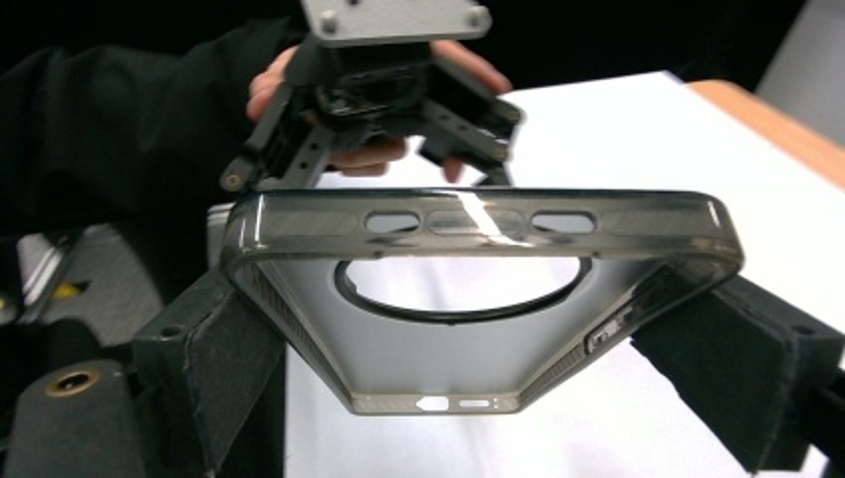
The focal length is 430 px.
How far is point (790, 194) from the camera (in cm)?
39.4
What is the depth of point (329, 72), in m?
0.183
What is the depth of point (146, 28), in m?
0.837
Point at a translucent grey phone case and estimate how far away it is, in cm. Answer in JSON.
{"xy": [373, 230], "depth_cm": 6.0}
